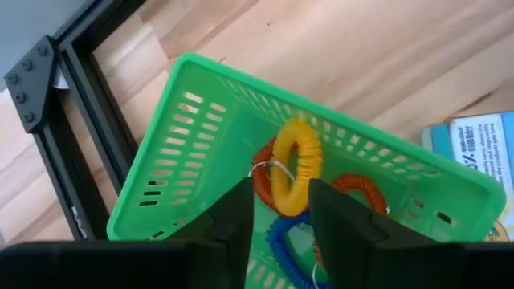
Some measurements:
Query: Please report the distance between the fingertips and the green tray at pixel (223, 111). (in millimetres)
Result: Roughly 83mm.
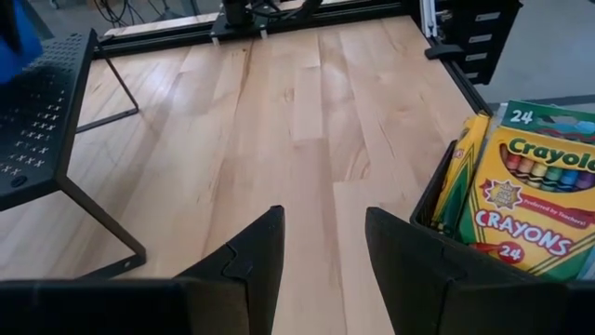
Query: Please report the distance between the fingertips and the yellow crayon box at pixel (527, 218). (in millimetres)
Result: Roughly 169mm.
